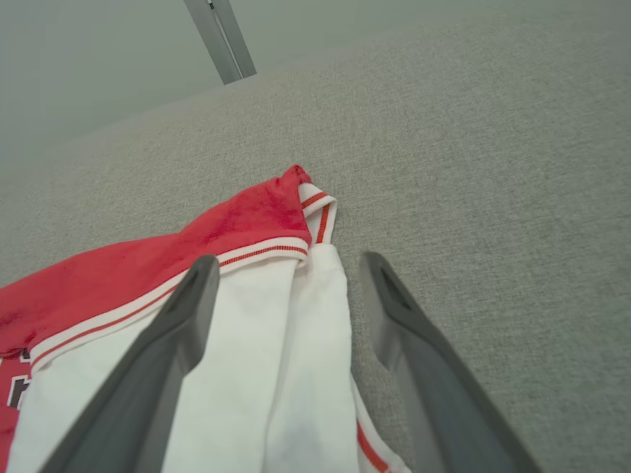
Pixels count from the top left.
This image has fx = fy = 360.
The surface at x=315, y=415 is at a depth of 0.13 m.
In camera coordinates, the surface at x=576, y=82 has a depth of 0.23 m.
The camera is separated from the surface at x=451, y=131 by 0.23 m.
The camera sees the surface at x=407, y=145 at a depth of 0.23 m.
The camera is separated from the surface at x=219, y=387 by 0.15 m.
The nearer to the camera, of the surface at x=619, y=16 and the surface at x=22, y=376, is the surface at x=22, y=376.
